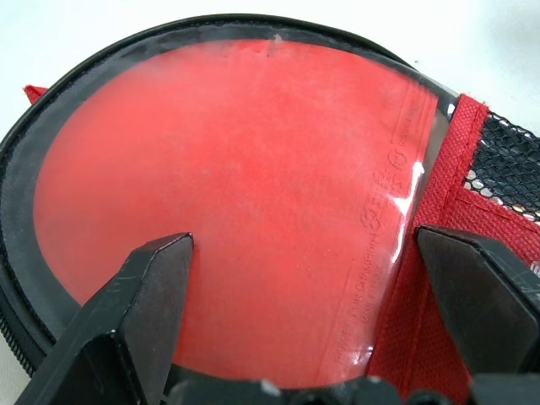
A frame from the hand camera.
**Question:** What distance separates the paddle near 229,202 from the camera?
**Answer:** 11.2 cm

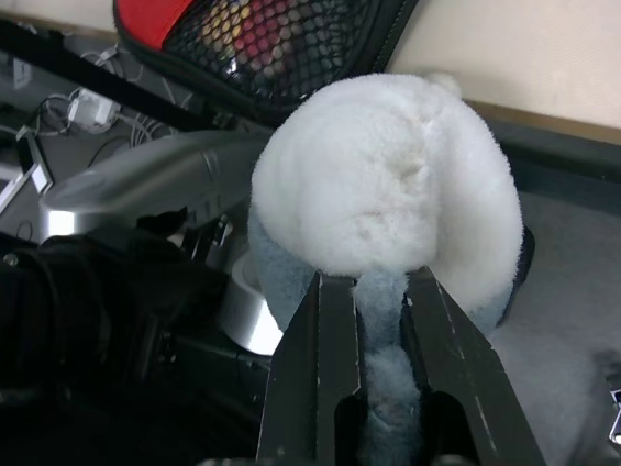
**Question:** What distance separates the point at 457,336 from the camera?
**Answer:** 6.9 cm

